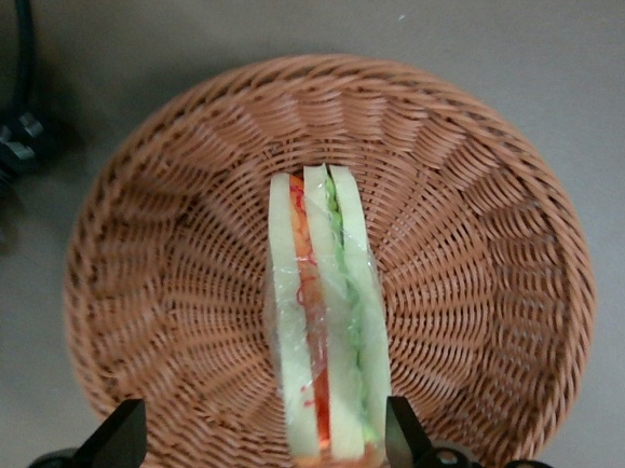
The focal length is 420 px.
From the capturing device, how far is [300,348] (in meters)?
0.190

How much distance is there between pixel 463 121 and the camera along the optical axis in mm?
204

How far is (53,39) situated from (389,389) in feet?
0.895

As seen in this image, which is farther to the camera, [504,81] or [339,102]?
[504,81]

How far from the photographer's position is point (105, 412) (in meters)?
0.234

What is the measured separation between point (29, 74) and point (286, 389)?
234mm

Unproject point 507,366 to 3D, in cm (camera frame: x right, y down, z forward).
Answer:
(12.3, 8.3, 25.7)

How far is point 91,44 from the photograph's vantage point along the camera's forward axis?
0.252 metres

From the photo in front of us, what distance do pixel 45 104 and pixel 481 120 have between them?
253mm

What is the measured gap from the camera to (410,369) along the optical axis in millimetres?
274

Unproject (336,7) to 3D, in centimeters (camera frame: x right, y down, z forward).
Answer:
(1.4, -13.1, 24.2)

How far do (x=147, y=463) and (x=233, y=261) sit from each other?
4.94 inches

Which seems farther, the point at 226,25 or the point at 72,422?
the point at 72,422

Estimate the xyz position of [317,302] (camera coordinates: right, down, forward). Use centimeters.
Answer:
(0.3, 3.2, 19.4)

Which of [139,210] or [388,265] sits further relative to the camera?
[388,265]

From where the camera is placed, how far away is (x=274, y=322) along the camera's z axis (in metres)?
0.199

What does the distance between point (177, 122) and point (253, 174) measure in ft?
0.191

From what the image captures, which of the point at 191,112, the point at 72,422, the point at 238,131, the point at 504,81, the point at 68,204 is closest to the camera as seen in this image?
the point at 191,112

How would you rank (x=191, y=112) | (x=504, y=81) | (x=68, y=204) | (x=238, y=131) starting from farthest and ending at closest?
(x=68, y=204) > (x=504, y=81) > (x=238, y=131) > (x=191, y=112)

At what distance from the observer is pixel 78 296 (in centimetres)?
21.9

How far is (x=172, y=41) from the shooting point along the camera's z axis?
0.820ft

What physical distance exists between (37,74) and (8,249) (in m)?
0.115

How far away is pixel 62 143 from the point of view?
10.39 inches
